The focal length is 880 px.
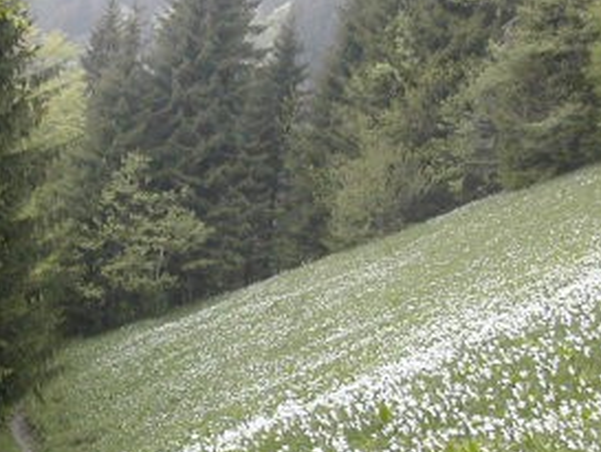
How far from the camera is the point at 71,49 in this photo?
56.3m

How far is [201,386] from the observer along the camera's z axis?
26810 millimetres

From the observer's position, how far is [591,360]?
35.6 ft

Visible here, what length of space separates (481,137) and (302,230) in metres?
15.8

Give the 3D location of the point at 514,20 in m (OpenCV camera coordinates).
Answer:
(12.67, -12.22, 57.55)

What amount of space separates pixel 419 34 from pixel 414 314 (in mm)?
39324

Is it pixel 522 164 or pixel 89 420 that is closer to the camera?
pixel 89 420

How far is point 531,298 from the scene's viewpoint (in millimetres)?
19053

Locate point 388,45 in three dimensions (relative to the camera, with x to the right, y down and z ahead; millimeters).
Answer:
(5729, -12093, 63065)

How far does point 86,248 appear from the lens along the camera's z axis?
204 ft

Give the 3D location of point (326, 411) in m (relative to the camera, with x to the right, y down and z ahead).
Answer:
(0.36, 2.62, 12.50)

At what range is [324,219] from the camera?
63911 millimetres

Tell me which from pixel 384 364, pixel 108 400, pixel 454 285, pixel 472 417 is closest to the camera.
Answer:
pixel 472 417

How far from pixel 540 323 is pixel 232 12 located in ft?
191

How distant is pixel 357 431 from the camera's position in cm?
1110

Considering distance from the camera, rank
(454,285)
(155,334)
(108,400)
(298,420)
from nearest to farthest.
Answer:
(298,420) → (454,285) → (108,400) → (155,334)

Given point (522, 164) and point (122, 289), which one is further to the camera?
point (122, 289)

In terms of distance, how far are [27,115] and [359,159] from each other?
3759cm

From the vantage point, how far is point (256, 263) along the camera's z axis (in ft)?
226

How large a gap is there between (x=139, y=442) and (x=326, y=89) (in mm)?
48456

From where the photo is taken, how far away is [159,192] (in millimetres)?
65223

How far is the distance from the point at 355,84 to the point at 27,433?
36.0 m

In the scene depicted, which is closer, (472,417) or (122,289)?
(472,417)
